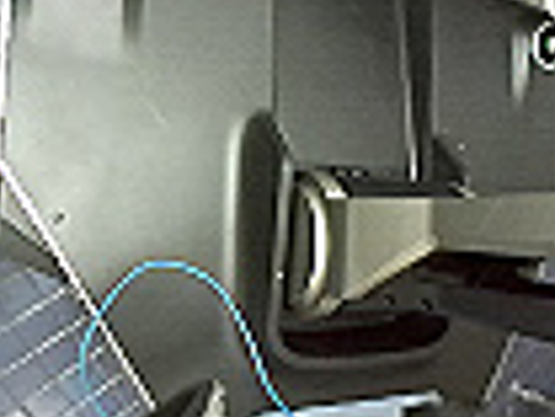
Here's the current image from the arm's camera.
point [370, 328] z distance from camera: 0.498 m.
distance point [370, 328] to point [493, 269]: 0.221 m.
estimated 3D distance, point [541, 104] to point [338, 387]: 0.430 m.
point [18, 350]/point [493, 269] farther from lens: Point [18, 350].
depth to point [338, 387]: 0.463 m.
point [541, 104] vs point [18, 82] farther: Point [541, 104].
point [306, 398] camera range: 0.450 m.
